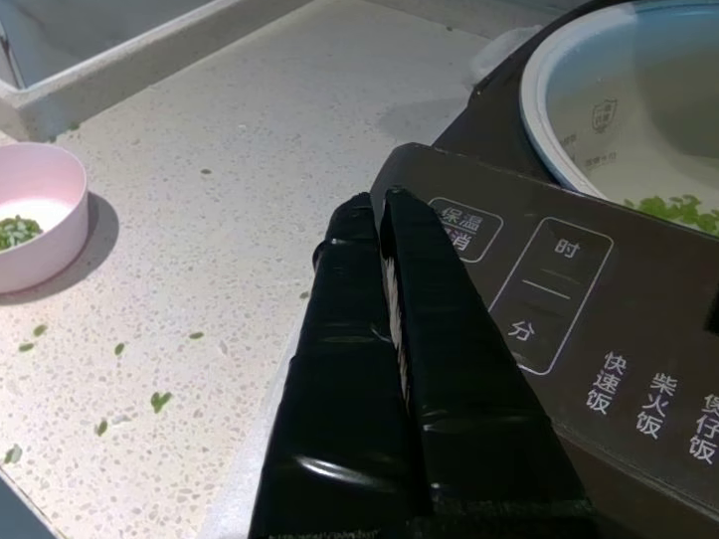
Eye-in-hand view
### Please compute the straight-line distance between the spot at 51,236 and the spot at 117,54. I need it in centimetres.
The vector from the spot at 51,236 to the spot at 117,54 has a length of 23.9 centimetres.

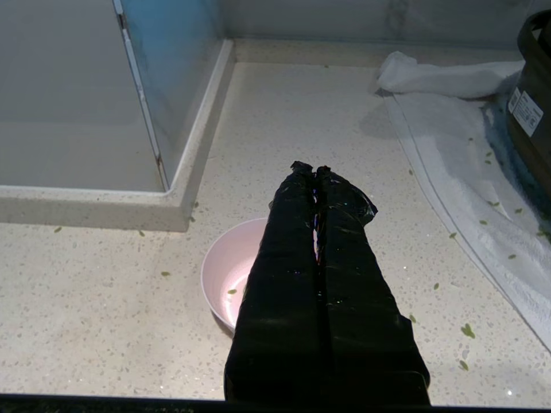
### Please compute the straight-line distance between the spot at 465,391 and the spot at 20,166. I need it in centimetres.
The vector from the spot at 465,391 to the spot at 20,166 has a length of 44.9 centimetres.

